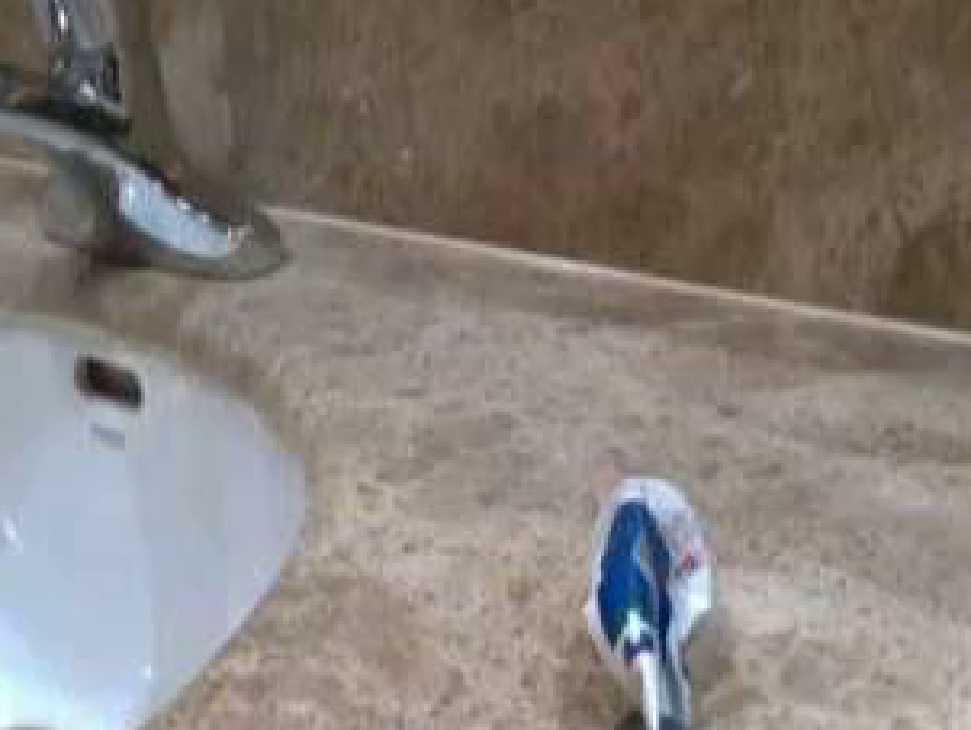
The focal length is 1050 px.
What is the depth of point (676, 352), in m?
0.43
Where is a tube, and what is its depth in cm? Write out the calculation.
Location: (638, 561)
Edge pixels: (590, 624), (688, 639)
Apparent size = √((688 - 590)² + (639 - 624)²) = 99 px
Actual size ≈ 2.3 cm
Distance from the camera = focal length · actual size / apparent size = 1050 · 2.3 / 99 = 24.4 cm
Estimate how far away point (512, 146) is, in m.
0.50
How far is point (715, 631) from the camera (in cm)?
28.5
